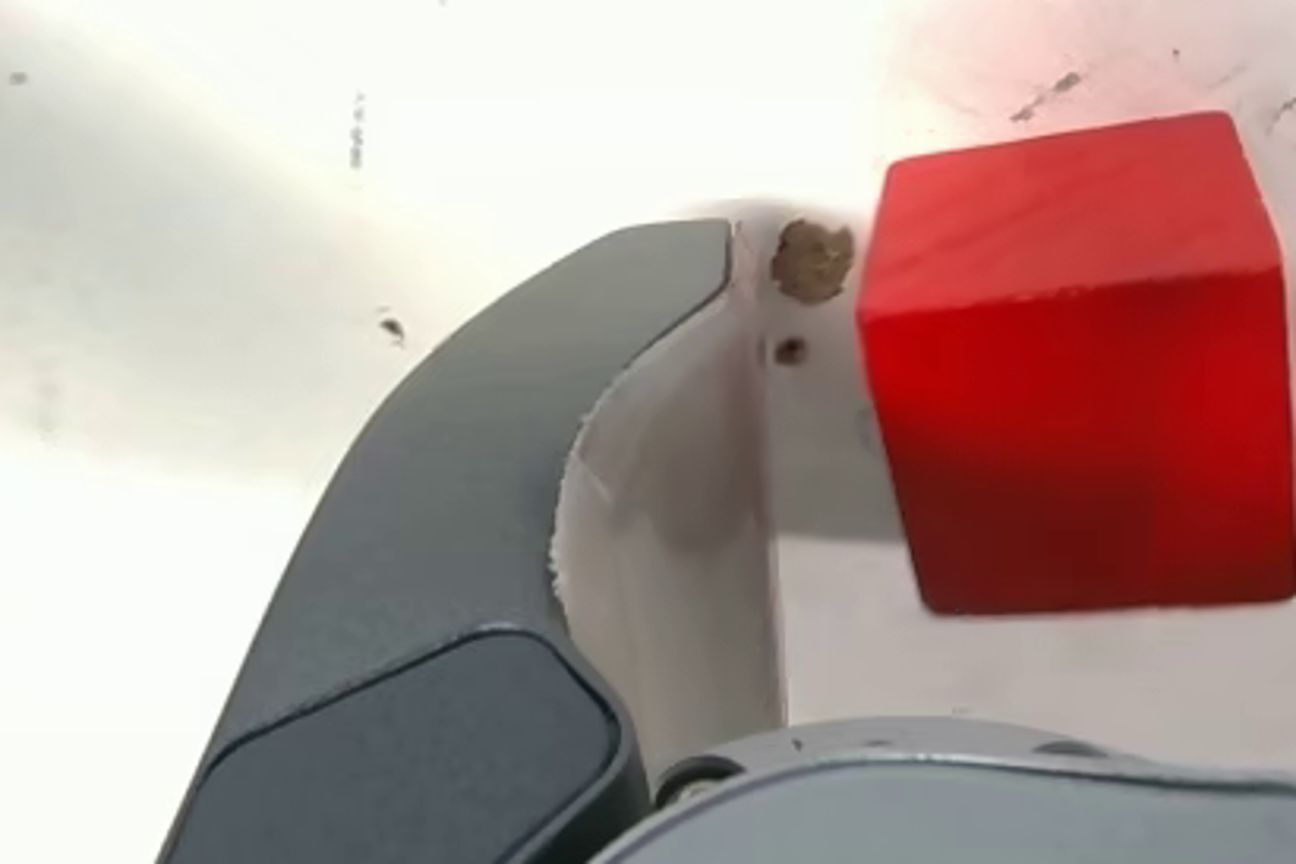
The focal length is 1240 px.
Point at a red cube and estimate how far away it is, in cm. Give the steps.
Pixel: (1083, 364)
Opposite edges: (864, 383), (1292, 355)
Span in pixels = sqrt((1292 - 864)^2 + (383 - 355)^2) = 429 px
Actual span ≈ 3.9 cm
Distance from the camera = focal length * actual span / span in pixels = 1240 * 3.9 / 429 = 11.3 cm
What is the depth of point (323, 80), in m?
0.163
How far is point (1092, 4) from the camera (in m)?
0.139
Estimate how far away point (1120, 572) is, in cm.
12.2
